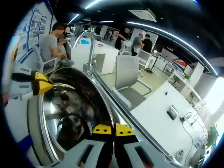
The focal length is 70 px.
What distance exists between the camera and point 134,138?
6.2cm

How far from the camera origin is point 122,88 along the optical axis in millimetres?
1121

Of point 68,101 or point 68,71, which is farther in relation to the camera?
point 68,101

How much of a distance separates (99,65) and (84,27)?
4.827 m

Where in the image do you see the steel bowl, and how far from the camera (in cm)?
[70, 105], 14.4 cm

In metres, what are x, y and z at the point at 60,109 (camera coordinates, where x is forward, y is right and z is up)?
(0.138, -0.134, -0.055)

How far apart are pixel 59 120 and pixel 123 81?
2.669 feet

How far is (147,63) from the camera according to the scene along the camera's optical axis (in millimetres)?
2327

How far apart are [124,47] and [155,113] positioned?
270.6 centimetres

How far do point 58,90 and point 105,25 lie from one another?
6158 mm

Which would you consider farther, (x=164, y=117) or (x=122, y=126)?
(x=164, y=117)

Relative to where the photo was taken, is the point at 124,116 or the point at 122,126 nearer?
the point at 122,126

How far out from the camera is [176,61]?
149.79 inches

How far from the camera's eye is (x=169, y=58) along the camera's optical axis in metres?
4.110

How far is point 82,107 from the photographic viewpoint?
14.1 cm

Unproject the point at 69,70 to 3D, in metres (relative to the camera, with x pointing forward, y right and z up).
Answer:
(0.115, -0.084, 0.029)

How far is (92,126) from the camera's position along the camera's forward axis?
0.127 meters

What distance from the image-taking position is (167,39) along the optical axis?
3.278 m
